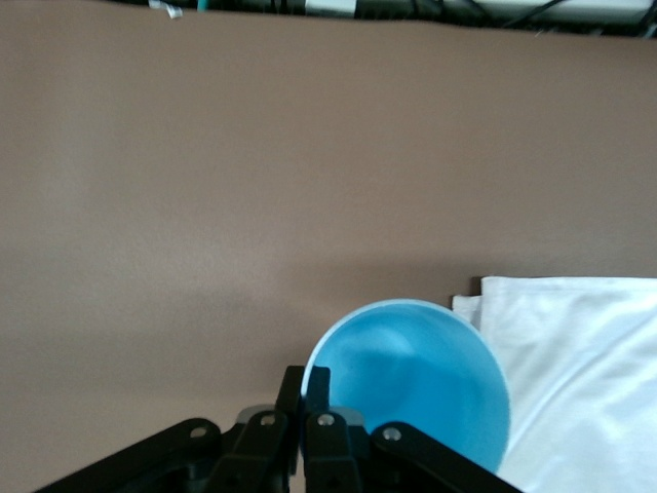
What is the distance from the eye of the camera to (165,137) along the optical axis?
294mm

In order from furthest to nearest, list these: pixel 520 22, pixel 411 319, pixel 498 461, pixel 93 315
pixel 520 22 → pixel 93 315 → pixel 411 319 → pixel 498 461

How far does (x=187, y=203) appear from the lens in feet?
0.956

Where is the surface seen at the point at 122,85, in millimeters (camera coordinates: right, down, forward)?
(-157, -124, 296)

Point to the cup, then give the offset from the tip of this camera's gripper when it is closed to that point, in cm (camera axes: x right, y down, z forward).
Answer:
(420, 385), offset (5.4, 0.4, 3.2)

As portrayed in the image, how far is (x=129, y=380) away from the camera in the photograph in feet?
0.927

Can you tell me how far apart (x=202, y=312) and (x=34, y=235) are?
0.445 feet

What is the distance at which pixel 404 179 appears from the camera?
0.296m

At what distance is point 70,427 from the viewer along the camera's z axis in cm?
27.9

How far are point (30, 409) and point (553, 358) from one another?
0.376 meters

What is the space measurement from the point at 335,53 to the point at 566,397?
0.306 meters

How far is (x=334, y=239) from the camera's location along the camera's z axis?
292mm

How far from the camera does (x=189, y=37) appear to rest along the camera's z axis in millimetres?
299

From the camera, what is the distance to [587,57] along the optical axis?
0.305m

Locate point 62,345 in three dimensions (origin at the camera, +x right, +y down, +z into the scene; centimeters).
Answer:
(-19.4, 6.8, 28.3)

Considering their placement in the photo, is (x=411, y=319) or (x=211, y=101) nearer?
(x=411, y=319)

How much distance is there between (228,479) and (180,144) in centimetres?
26.1

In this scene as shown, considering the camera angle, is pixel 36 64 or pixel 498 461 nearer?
pixel 498 461
